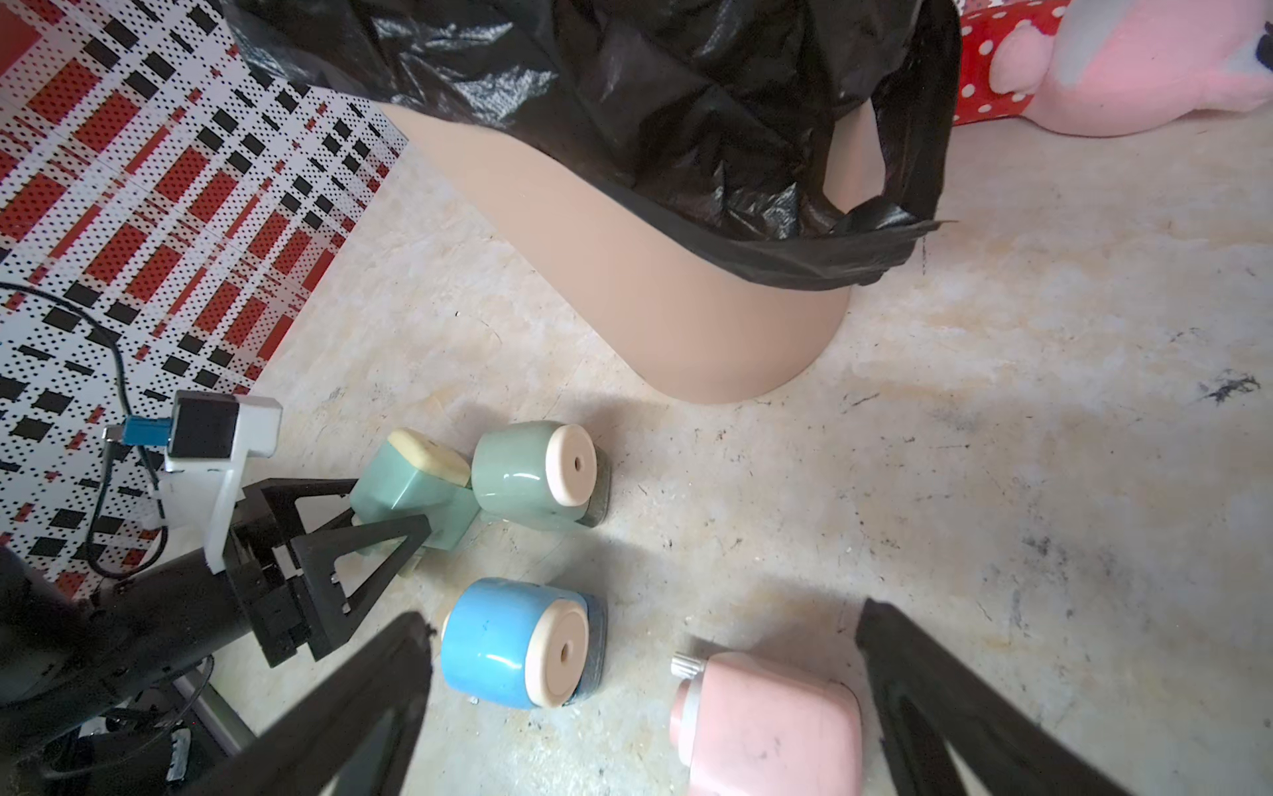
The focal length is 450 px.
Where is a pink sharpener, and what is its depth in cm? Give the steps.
Pixel: (766, 724)
Edge pixels: (669, 720), (860, 720)
Size in the image = 860 − 669 = 191 px
Physical size ≈ 8.0 cm
Distance from the camera = focal length × physical size / size in the image = 450 × 8.0 / 191 = 18.8 cm
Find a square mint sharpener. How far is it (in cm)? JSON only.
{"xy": [407, 481], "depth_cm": 31.8}
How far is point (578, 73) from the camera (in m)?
0.11
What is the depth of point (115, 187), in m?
0.51
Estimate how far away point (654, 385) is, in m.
0.35
